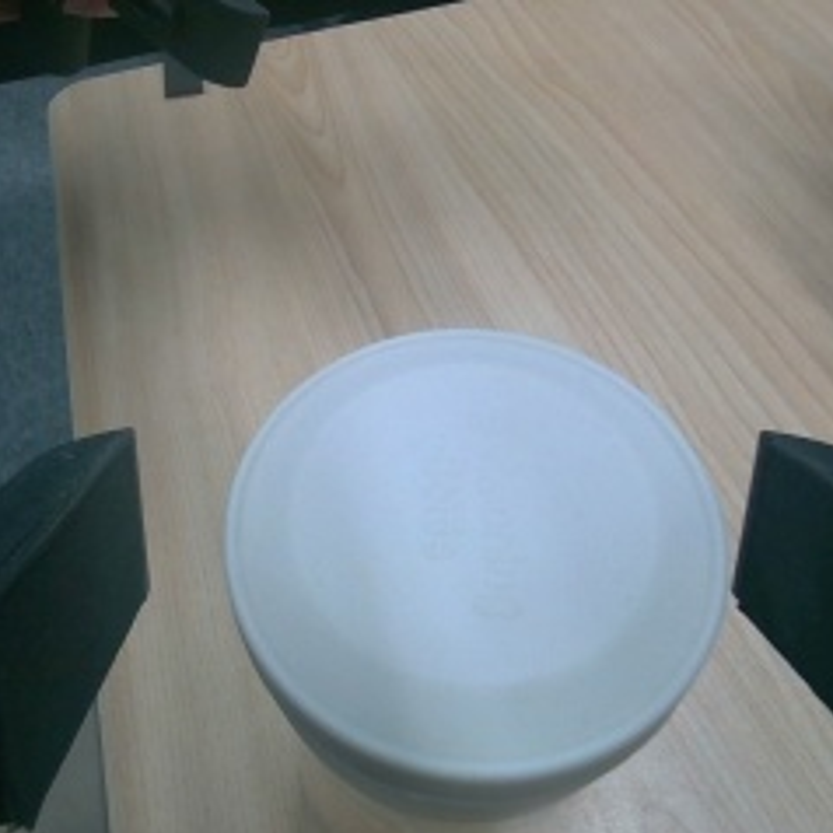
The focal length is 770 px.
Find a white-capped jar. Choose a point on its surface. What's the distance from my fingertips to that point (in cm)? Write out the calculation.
Where the fingertips would meet: at (433, 466), depth ≈ 11.2 cm
White-capped jar: at (474, 565), depth ≈ 9.2 cm
Ahead = object depth - fingertip depth = 9.2 - 11.2 = -2.0 cm
Right of the fingertips ≈ 0.3 cm
Down from the fingertips ≈ 1.1 cm
Straight-line distance = √(ahead² + right² + down²) = √((-2.0)² + 0.3² + 1.1²) = 2.3 cm
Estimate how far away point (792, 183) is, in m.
0.34
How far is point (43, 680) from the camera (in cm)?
7.0
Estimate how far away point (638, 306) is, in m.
0.30
